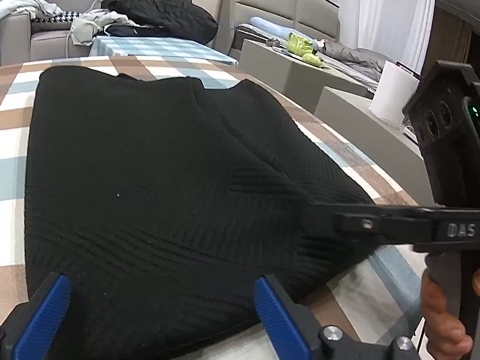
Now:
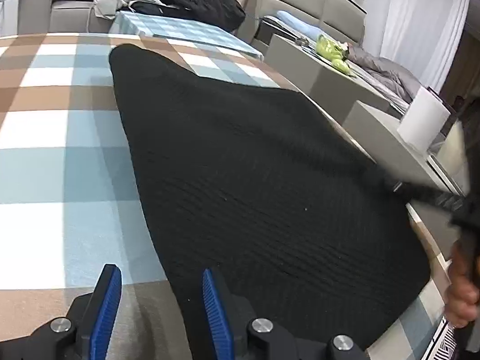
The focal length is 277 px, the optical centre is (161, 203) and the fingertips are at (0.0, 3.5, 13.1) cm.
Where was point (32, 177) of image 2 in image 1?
[7, 180]
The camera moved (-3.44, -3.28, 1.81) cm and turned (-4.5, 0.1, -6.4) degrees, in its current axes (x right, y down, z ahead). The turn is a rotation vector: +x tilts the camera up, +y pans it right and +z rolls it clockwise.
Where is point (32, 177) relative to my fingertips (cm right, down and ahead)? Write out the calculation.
Match in image 1: (7, 180)
Lens distortion: too large to triangulate
Depth by eye ≈ 20.3 cm
Right of the camera ≈ -10.2 cm
Down from the camera ≈ -2.1 cm
From the fingertips = (right, down, depth) - fingertips = (-10.2, -2.1, 20.3) - (0.0, 3.5, 13.1) = (-10.2, -5.6, 7.2) cm
Between the fingers? no
